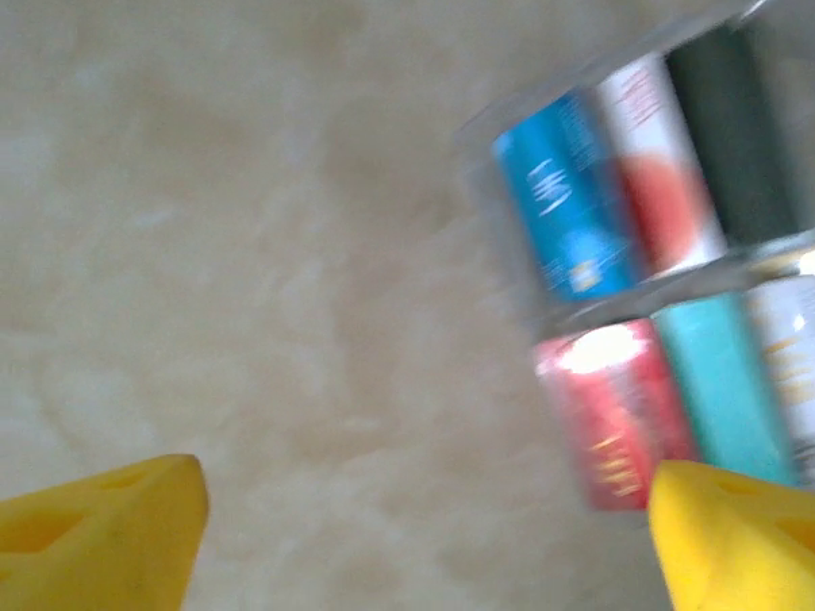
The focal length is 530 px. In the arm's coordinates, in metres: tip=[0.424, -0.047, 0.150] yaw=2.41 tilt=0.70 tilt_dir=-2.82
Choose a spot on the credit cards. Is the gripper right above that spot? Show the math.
Credit cards: pixel (725, 381)
Going straight down, the gripper lands at: (299, 417)
Offset right in the image ≈ 0.156 m
Offset up in the image ≈ 0.015 m
Image right, in the arm's axes = (cos(yaw), sin(yaw)) = (cos(2.41), sin(2.41)) = (-0.744, 0.668)
Image up, in the arm's axes = (-sin(yaw), cos(yaw)) = (-0.668, -0.744)
Move = offset right * image right + offset up * image up = 0.156 * (-0.744, 0.668) + 0.015 * (-0.668, -0.744) = (-0.126, 0.093) m
Target = tip + move = (0.424, -0.047) + (-0.126, 0.093) = (0.298, 0.046) m
Length of the move = sqrt((-0.126)^2 + 0.093^2) = 0.157 m
Lined up (within 0.02 m)? 0.157 >= 0.02, so no
